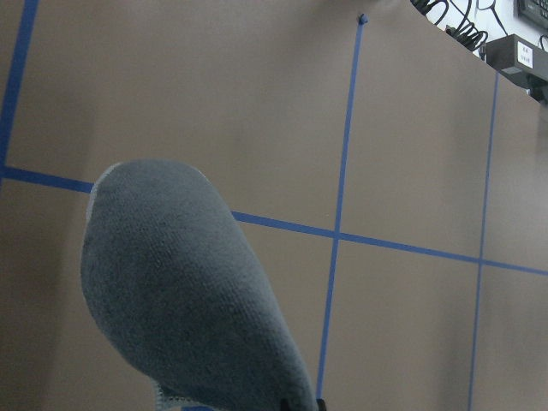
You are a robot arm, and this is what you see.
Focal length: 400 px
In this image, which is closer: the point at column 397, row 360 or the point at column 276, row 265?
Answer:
the point at column 276, row 265
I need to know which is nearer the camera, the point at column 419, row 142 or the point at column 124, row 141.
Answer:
the point at column 124, row 141
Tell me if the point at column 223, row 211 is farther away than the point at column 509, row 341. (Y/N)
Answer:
N
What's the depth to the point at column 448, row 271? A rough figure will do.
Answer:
28 inches
